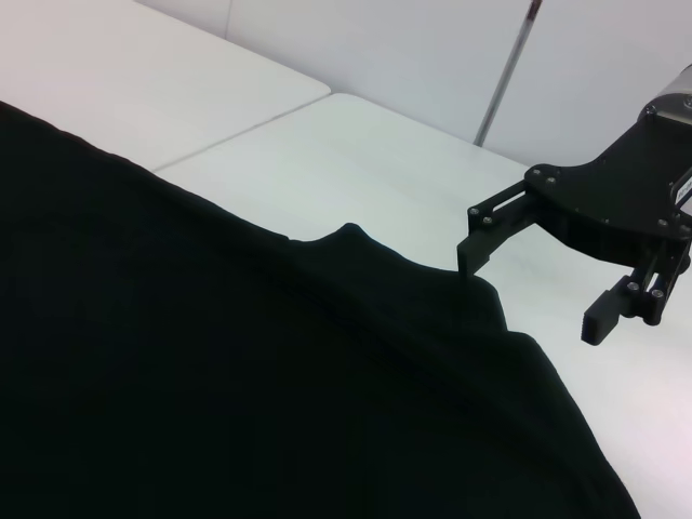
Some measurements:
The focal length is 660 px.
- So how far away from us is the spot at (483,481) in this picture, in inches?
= 14.2
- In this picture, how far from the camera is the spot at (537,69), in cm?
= 80.1
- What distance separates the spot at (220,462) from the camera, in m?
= 0.329
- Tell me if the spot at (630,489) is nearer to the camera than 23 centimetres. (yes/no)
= No
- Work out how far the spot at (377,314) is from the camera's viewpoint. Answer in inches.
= 18.0
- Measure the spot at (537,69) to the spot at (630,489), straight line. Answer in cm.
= 55.3
